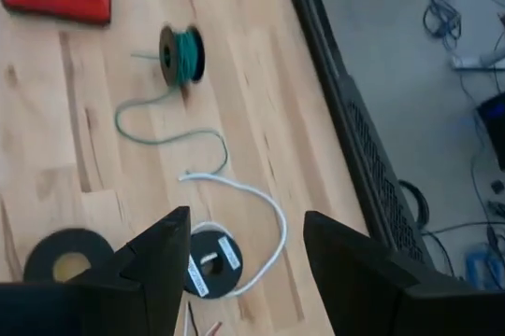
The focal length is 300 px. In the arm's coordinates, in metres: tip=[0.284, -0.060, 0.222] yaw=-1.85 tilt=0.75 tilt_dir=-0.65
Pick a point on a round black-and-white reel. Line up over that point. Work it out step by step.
Round black-and-white reel: pixel (211, 271)
Where the gripper would land: (160, 253)
Offset right in the image ≈ 0.048 m
Offset up in the image ≈ -0.016 m
Image right, in the arm's axes = (cos(yaw), sin(yaw)) = (cos(-1.85), sin(-1.85)) = (-0.276, -0.961)
Image up, in the arm's axes = (-sin(yaw), cos(yaw)) = (0.961, -0.276)
Move = offset right × image right + offset up × image up = 0.048 × (-0.276, -0.961) + (-0.016) × (0.961, -0.276) = (-0.029, -0.042) m
Target = tip + move = (0.284, -0.060) + (-0.029, -0.042) = (0.255, -0.102) m
Length of the move = √((-0.029)² + (-0.042)²) = 0.051 m
Lined up before moving (within 0.02 m)? 0.051 ≥ 0.02, so no
